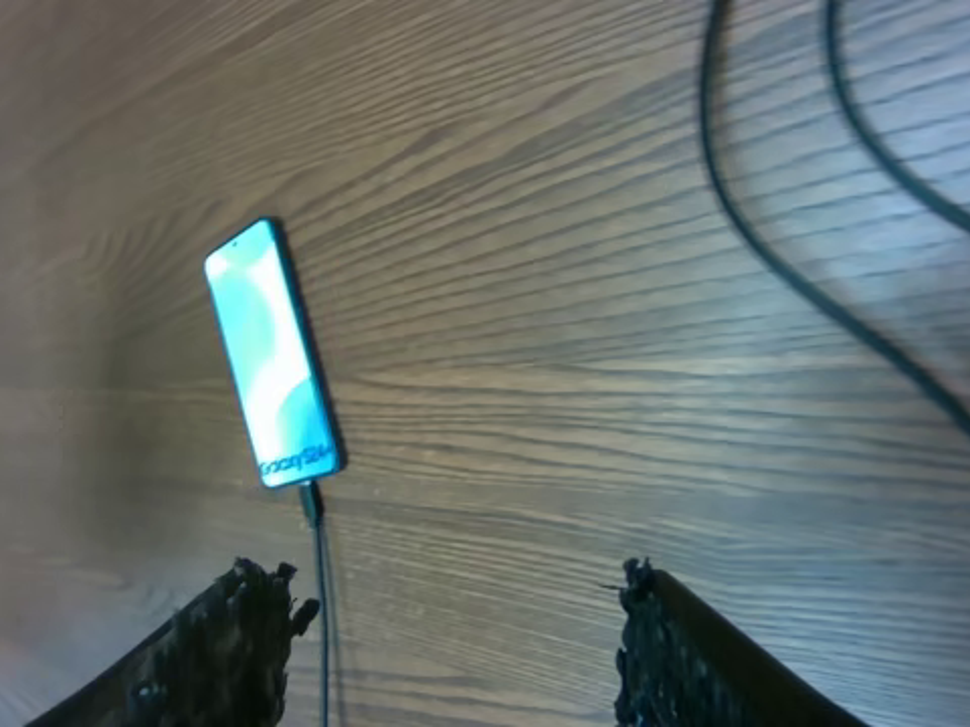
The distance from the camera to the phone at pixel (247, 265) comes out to 402 mm.
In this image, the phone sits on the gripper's left.
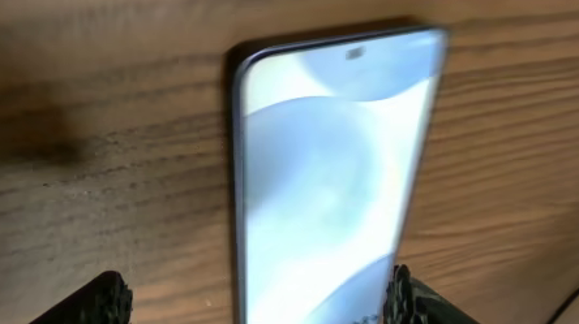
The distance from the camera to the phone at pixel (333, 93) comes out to 126 mm.
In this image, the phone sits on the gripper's right.
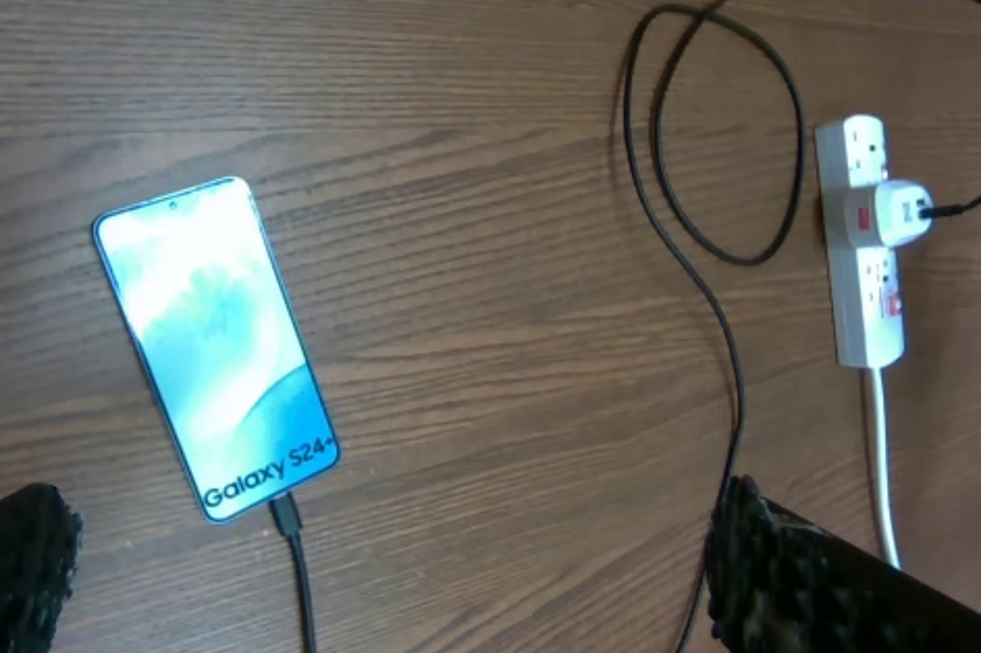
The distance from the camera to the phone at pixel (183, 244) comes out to 321 mm.
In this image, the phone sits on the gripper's left.
